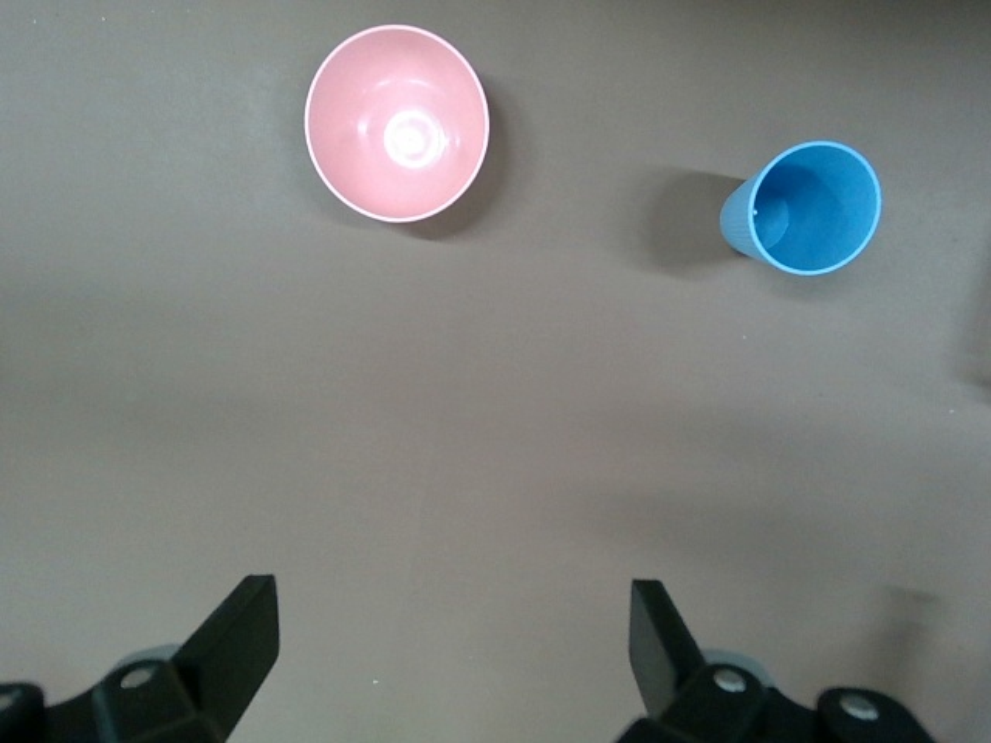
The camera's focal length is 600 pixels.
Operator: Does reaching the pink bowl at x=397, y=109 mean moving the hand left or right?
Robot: left
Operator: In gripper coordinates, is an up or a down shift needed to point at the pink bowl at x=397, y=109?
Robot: up
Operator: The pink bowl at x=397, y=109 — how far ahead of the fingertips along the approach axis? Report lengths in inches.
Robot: 13.5
